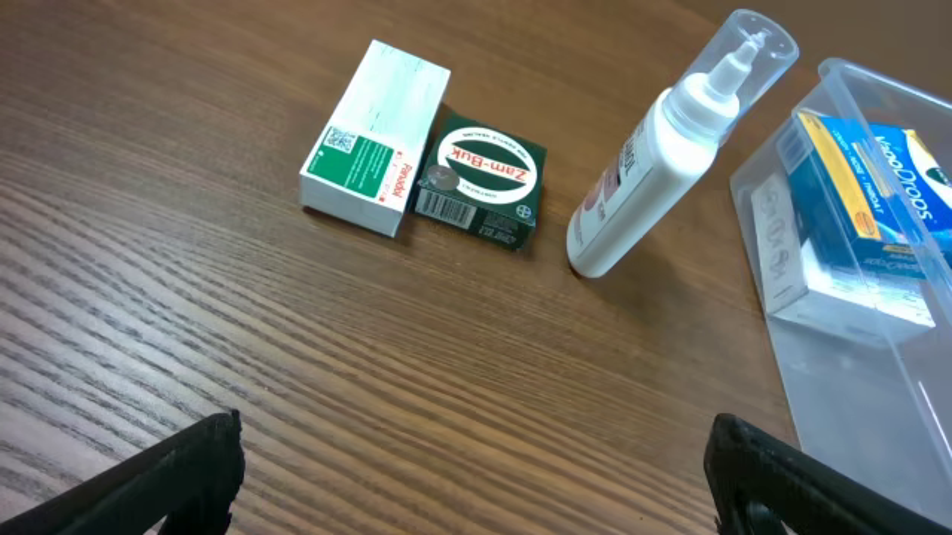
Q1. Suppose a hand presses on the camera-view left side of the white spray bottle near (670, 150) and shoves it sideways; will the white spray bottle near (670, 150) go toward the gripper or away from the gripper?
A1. away from the gripper

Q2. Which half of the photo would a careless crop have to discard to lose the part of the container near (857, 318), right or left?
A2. right

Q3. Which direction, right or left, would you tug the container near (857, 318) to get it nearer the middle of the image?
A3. left

